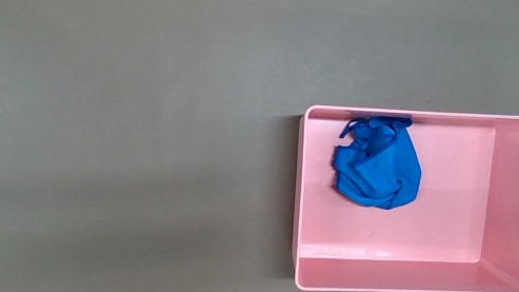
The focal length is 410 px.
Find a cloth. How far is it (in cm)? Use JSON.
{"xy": [377, 167], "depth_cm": 57.1}
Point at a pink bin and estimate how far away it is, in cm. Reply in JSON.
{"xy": [463, 239], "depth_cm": 64.2}
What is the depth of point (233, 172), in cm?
62.0
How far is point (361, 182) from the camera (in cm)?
58.7
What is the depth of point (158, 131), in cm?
60.9
